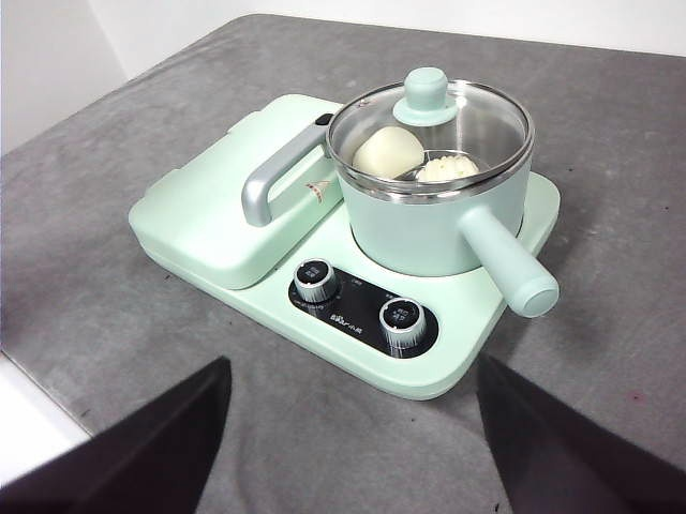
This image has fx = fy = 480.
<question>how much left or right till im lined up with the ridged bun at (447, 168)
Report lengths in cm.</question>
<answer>right: 7.7</answer>
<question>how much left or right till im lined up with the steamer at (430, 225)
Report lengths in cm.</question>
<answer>right: 5.7</answer>
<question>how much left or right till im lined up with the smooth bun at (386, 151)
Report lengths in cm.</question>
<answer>right: 2.9</answer>
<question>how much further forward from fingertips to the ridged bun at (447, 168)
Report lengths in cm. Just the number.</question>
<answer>28.3</answer>
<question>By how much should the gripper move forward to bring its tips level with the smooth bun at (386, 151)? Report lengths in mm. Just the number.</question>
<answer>305</answer>
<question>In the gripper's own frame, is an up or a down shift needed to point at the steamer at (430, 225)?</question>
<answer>down</answer>
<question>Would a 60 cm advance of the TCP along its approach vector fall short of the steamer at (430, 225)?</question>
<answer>no</answer>
